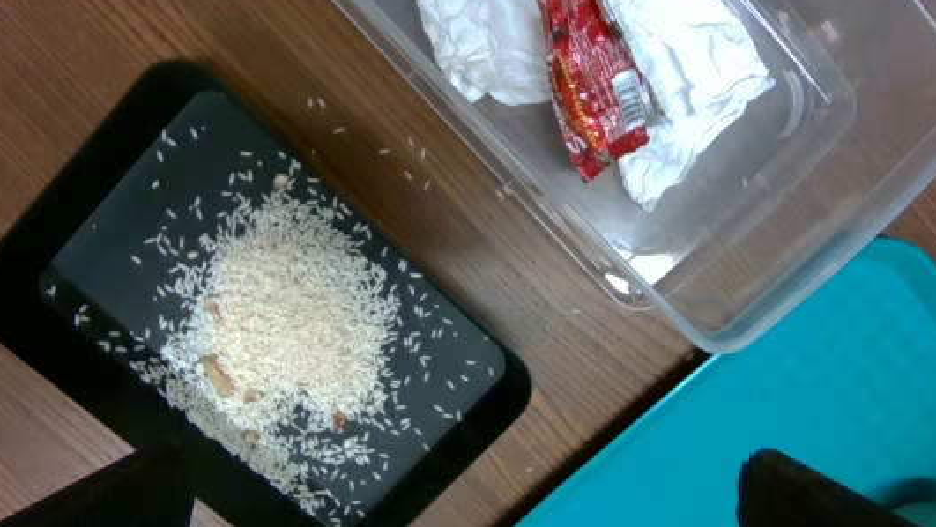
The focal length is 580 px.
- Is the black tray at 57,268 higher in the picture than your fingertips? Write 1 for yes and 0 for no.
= 1
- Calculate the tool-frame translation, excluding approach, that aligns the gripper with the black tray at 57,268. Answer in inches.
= 9.7 left; 3.0 down
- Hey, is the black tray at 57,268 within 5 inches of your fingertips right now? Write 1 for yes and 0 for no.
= 0
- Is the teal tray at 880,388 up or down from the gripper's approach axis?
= down
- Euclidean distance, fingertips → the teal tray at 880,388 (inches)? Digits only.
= 15.9
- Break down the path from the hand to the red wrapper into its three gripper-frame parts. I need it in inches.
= 2.9 right; 0.6 up; 10.1 forward
